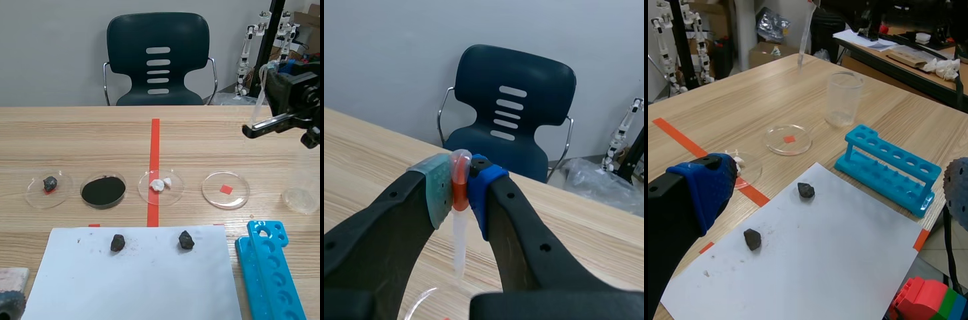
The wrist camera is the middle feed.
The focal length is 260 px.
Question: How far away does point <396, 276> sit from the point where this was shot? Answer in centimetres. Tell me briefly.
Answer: About 8.1 cm.

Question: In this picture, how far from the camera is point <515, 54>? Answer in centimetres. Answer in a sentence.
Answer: It's 94.4 cm away.

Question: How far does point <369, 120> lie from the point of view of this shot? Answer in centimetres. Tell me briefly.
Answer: Around 116.5 cm.

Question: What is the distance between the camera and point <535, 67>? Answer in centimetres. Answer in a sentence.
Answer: Its depth is about 92.7 cm.

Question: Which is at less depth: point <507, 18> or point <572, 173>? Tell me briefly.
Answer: Point <507, 18>, by the look of it.

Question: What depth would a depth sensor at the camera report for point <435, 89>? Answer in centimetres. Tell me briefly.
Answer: Estimated at 111.9 cm.

